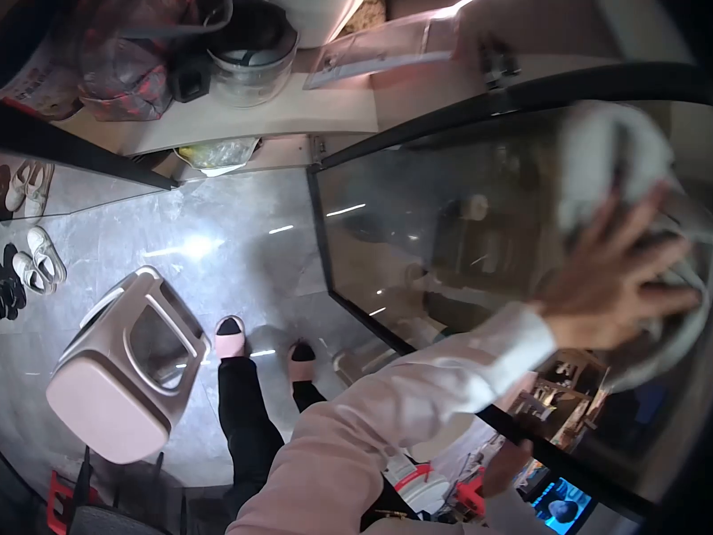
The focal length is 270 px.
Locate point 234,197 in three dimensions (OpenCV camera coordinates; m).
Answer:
(-0.363, -0.207, 0.743)

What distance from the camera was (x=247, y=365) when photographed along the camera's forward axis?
2.527ft

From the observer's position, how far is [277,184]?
30.89 inches

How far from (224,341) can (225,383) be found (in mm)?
138

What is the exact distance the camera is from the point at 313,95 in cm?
37.3

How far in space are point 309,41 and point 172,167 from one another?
56.7cm

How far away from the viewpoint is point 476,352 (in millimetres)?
201

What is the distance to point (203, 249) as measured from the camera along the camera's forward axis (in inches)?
28.87

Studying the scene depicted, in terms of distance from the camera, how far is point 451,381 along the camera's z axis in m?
0.205

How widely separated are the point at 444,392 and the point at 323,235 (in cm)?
72.1

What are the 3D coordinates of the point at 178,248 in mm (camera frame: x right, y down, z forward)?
(-528, -52, 692)

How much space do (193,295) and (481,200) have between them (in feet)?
2.743

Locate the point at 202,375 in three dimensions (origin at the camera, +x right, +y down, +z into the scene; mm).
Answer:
(-520, 387, 786)

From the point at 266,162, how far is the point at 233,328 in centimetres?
52.3

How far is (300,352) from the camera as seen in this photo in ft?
2.942

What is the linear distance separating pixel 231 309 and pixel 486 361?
790 millimetres

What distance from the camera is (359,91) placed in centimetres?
40.3

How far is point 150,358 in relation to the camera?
0.686 meters
